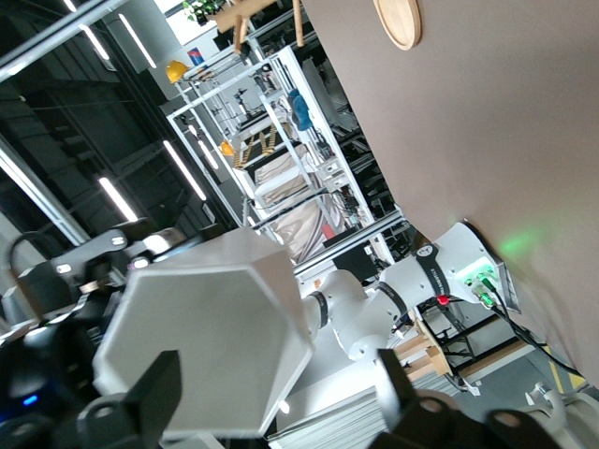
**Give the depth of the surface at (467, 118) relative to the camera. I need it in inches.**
24.4 in

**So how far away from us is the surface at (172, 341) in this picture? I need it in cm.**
20.7 cm

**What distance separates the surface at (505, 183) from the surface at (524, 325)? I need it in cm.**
46.5 cm

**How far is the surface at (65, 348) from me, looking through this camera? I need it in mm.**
259 mm

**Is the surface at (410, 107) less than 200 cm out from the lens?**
yes

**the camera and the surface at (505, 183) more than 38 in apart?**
no

